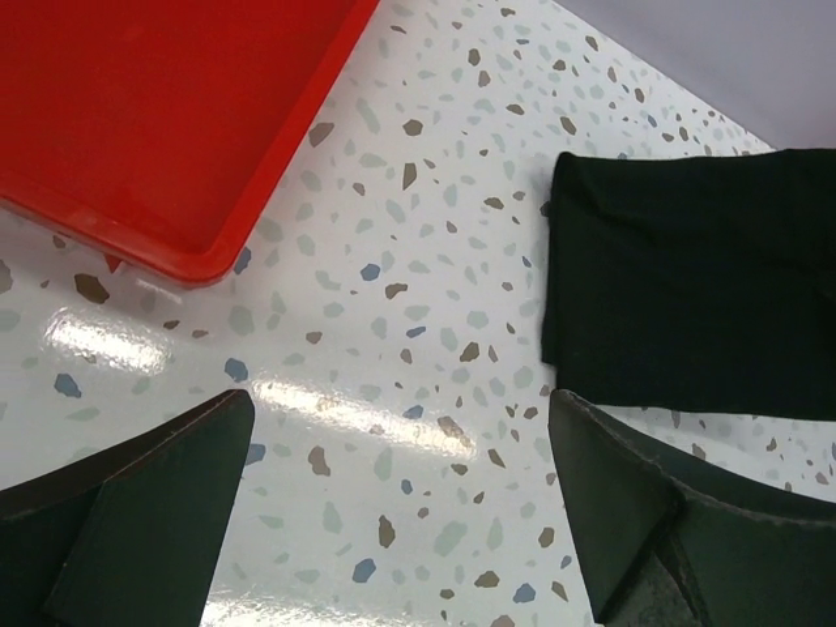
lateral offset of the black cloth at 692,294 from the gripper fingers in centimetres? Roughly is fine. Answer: Right by 24 cm.
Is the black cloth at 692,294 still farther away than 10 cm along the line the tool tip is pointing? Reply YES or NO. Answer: YES.
